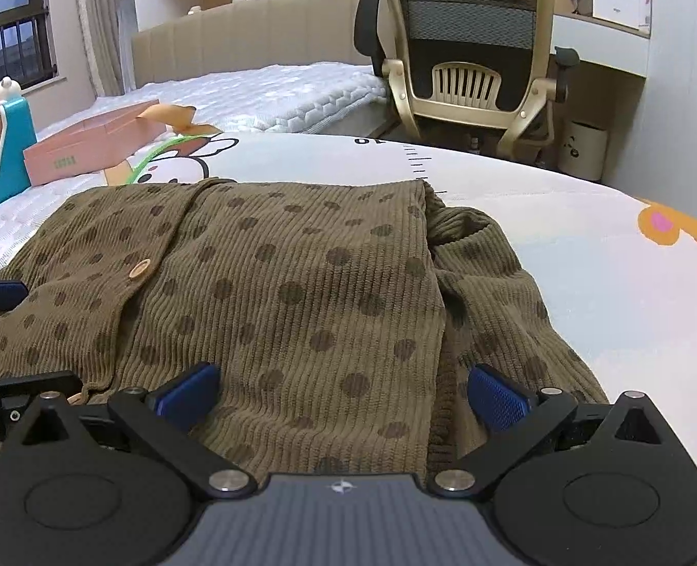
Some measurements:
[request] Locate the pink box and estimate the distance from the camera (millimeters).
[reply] (90, 146), 445 mm
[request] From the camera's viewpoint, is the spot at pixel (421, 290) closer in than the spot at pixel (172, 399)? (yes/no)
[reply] No.
